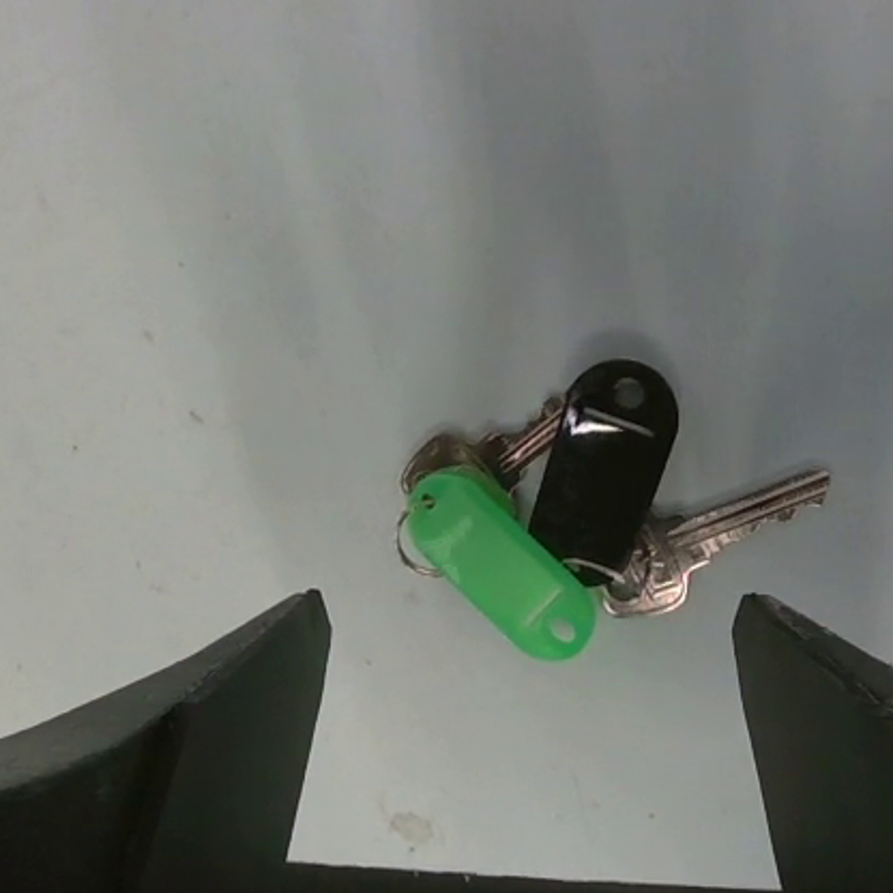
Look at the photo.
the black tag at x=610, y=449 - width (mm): 22
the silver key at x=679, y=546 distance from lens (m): 0.17
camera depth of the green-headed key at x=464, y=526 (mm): 177
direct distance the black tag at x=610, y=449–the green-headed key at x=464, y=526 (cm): 4
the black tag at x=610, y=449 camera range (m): 0.16
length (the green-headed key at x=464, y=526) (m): 0.05
